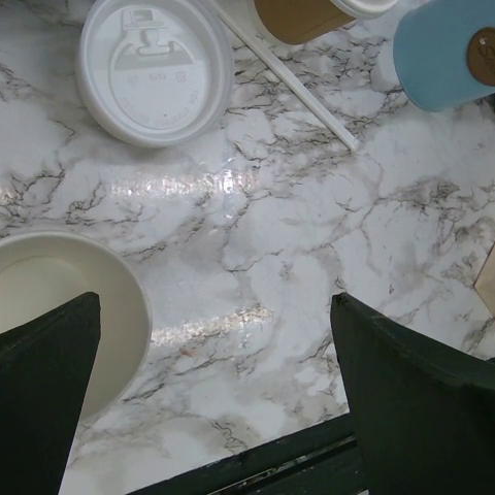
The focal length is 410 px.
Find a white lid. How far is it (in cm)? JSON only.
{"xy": [155, 66], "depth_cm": 24.5}
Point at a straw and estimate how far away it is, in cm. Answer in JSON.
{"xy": [254, 43], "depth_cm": 31.9}
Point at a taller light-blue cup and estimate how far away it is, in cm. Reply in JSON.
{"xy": [460, 51], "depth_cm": 34.4}
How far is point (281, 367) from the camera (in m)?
0.34
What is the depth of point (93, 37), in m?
0.22
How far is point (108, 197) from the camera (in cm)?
27.1
